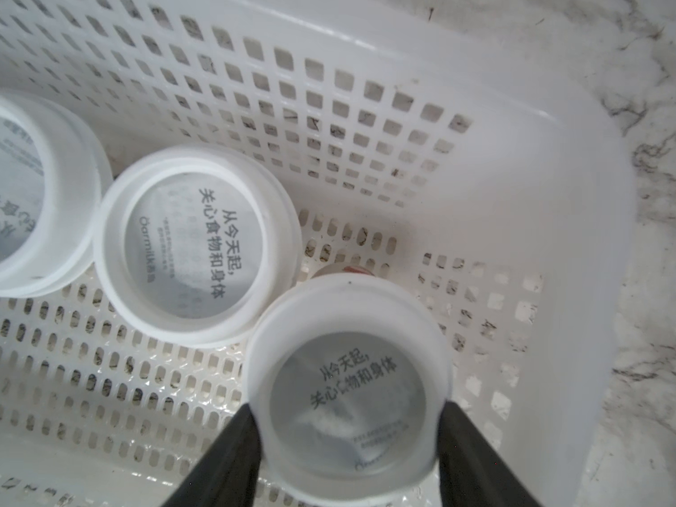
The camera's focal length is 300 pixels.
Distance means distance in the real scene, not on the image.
The distance from pixel (566, 319) to pixel (318, 10) is 11.5 cm.
The camera's distance to pixel (318, 10) comes out to 8.7 cm.
The picture puts pixel (566, 319) at a depth of 9.4 cm.
The distance from the camera to pixel (575, 172) is 9.3 cm.
The estimated depth of pixel (233, 248) from the camera is 10.7 cm.
Looking through the camera, pixel (307, 168) is about 16.5 cm away.
The picture puts pixel (4, 474) at a depth of 17.2 cm.
